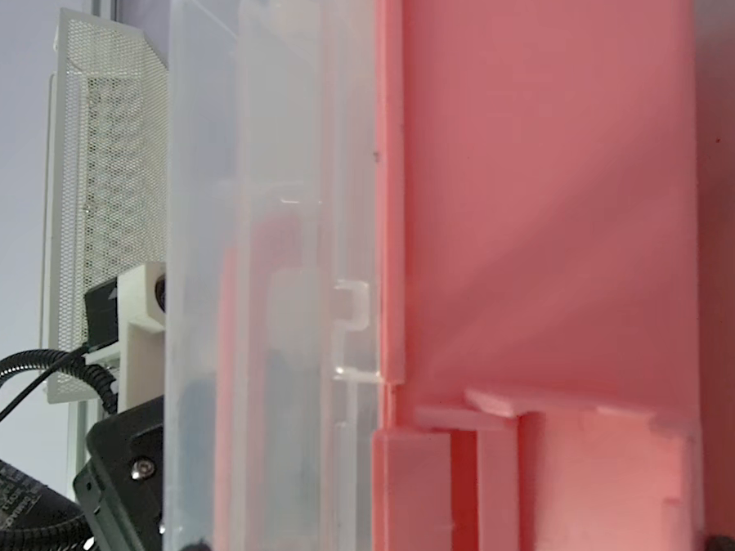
(1) Camera distance of point (253,40) in millimetres?
Solution: It's about 112 mm away.
(2) Which of point (4,36) and point (491,0) is at the front, depth-wise?
Solution: Looks like point (491,0).
(3) Can you estimate how far point (491,0) is from point (668,80) in millimetres?
Solution: Just about 33 mm.
(4) Need depth of point (668,80) from the camera. In millimetres, please.
Solution: About 85 mm.
(5) Tell me if point (194,408) is nearer to the camera than 57 mm. Return a boolean.
Solution: false
(6) Camera distance of point (319,311) in millimetres?
Solution: Depth: 105 mm.
(7) i need the depth for point (113,428)
In millimetres, please.
Solution: Roughly 228 mm from the viewpoint.
(8) Give an estimate of the distance between point (113,428) and point (194,408). In millimetres, please.
Solution: My estimate is 129 mm.
